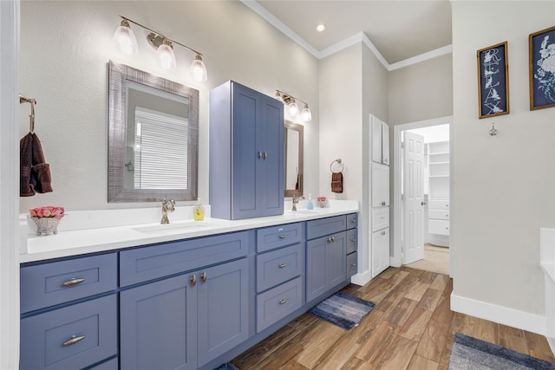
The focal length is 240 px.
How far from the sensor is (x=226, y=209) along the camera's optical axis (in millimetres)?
1961

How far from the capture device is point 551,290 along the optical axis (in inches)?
70.8

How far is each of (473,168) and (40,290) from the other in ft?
10.2

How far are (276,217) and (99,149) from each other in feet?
4.46

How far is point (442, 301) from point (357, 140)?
1967 millimetres

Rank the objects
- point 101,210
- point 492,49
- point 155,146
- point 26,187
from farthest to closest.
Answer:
1. point 492,49
2. point 155,146
3. point 101,210
4. point 26,187

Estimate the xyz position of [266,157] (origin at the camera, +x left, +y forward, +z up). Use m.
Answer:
(0.10, 2.22, 0.25)

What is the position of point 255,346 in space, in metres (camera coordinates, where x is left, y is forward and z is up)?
(0.17, 1.82, -1.21)

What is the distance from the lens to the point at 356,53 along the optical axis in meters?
3.04

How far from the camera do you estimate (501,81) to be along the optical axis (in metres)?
2.14

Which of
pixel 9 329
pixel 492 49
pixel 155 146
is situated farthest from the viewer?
pixel 492 49

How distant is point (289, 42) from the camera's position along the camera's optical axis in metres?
2.99

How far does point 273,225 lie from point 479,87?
89.6 inches

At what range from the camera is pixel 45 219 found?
1248 mm

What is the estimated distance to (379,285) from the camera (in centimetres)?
295

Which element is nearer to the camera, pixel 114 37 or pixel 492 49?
pixel 114 37

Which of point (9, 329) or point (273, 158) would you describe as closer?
point (9, 329)

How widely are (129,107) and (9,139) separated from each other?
1076 millimetres

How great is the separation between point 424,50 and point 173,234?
3955mm

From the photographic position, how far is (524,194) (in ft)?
6.73

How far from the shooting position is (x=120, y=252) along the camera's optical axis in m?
1.12

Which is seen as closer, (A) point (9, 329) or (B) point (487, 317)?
(A) point (9, 329)

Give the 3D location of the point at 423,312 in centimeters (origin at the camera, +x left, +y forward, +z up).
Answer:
(-140, 232, -122)
